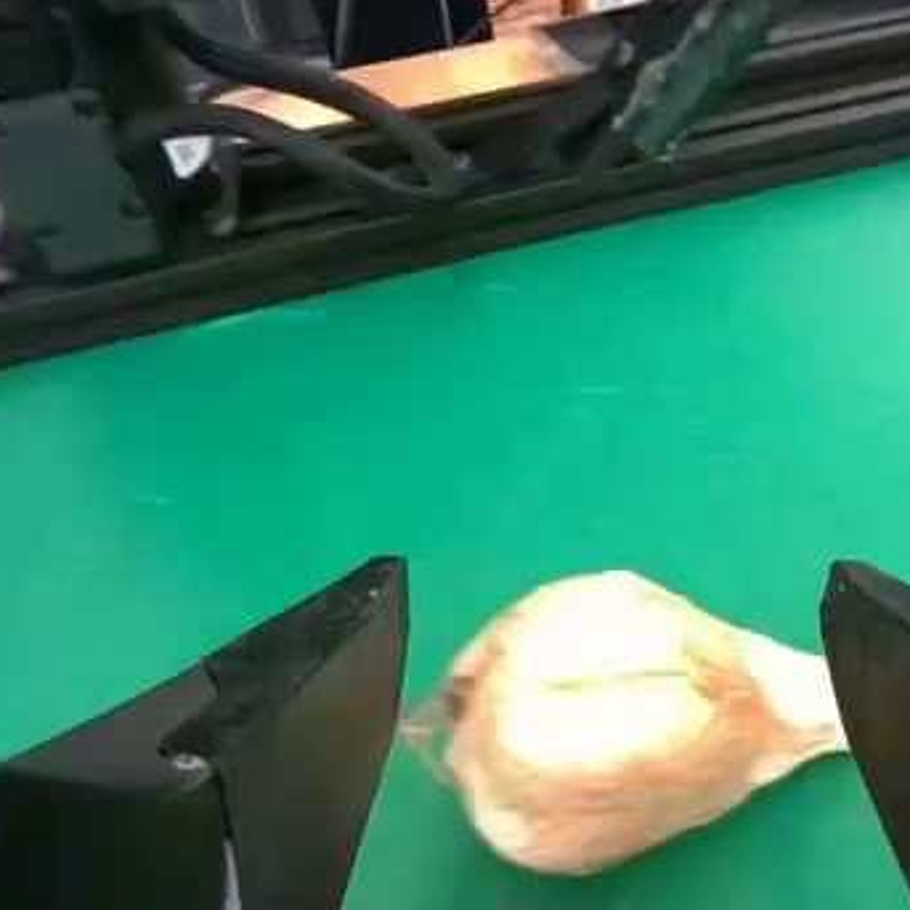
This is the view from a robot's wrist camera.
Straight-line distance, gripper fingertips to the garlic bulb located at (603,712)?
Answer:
approx. 1.5cm
